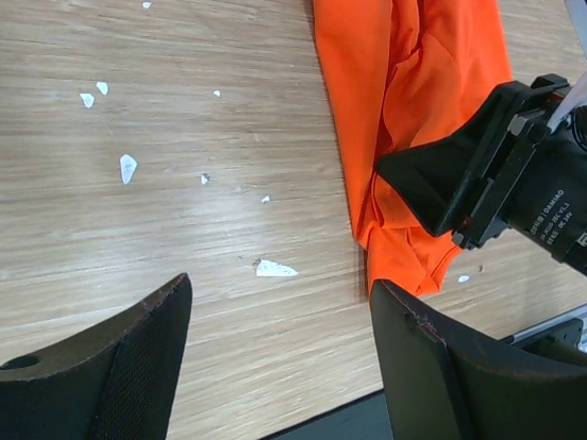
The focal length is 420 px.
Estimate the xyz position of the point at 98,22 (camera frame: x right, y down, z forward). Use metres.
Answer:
(-0.103, -0.104, 0.220)

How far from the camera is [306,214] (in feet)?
1.026

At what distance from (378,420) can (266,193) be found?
26.0cm

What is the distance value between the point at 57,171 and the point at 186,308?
0.135 metres

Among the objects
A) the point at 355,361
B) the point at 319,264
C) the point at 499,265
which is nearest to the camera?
the point at 319,264

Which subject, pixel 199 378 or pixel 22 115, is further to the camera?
pixel 199 378

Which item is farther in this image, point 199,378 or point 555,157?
point 199,378

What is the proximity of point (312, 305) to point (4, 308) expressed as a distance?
0.205 m

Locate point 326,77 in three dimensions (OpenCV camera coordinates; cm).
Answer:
(2.3, -9.9, 29.3)

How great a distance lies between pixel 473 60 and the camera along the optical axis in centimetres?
35.9

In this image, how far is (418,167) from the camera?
0.923ft

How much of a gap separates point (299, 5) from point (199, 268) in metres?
0.186

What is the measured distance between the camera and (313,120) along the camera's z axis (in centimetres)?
30.0

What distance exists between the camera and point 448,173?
26.3 centimetres

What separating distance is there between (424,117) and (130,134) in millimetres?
210

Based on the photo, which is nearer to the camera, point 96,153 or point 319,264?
point 96,153

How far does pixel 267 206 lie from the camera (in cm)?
29.4

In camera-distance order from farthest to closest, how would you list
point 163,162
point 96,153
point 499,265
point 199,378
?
point 499,265 > point 199,378 > point 163,162 > point 96,153

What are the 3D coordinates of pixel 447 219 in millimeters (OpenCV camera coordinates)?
(96, 0, 260)

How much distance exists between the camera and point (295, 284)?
32.0cm

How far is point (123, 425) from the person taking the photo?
8.5 cm

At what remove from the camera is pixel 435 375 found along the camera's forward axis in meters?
0.086

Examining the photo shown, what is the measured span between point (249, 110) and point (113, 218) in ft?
0.356
